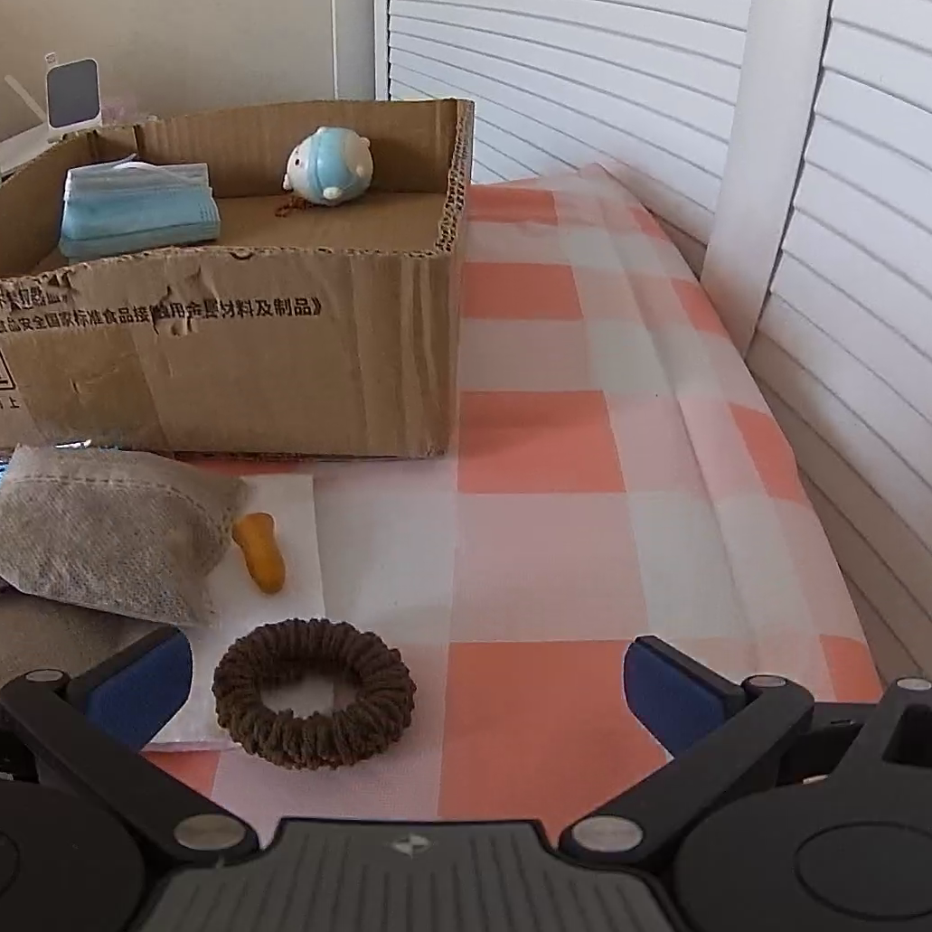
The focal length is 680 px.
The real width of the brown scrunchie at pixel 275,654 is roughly 0.05 m.
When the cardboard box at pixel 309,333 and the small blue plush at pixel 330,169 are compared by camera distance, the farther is the small blue plush.
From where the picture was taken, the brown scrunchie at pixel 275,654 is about 0.16 m away.
